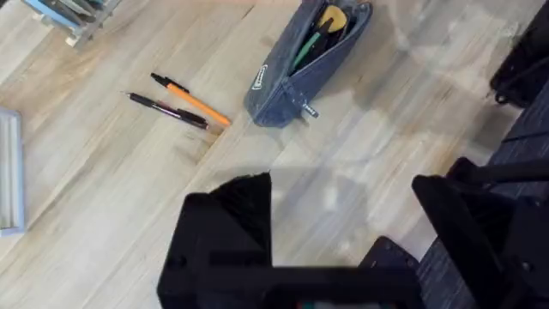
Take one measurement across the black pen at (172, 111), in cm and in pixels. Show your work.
Real size ≈ 14.0 cm
Endpoints: (125, 92), (207, 125)
Size in pixels = sqrt((207 - 125)^2 + (125 - 92)^2) = 88 px
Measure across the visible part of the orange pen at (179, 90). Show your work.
Real size ≈ 14.6 cm
Endpoints: (151, 72), (230, 123)
Size in pixels = sqrt((230 - 151)^2 + (123 - 72)^2) = 94 px
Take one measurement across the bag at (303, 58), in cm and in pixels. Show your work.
Real size ≈ 9.1 cm
Endpoints: (275, 43), (332, 74)
Size in pixels = sqrt((332 - 275)^2 + (74 - 43)^2) = 65 px
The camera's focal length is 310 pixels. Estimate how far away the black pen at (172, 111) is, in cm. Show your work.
Depth = focal length * real size / size in pixels = 310 * 14.0 / 88 = 49.3 cm
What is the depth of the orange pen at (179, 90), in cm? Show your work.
Depth = focal length * real size / size in pixels = 310 * 14.6 / 94 = 48.1 cm
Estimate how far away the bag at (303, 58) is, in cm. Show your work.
Depth = focal length * real size / size in pixels = 310 * 9.1 / 65 = 43.4 cm
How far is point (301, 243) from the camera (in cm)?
47.0
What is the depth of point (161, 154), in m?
0.48
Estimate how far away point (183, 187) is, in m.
0.47
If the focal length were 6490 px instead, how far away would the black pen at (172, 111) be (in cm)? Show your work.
Depth = focal length * real size / size in pixels = 6490 * 14.0 / 88 = 1032.5 cm
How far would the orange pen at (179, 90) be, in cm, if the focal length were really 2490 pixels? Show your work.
Depth = focal length * real size / size in pixels = 2490 * 14.6 / 94 = 386.7 cm
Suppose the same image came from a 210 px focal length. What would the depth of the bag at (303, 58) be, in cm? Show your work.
Depth = focal length * real size / size in pixels = 210 * 9.1 / 65 = 29.4 cm
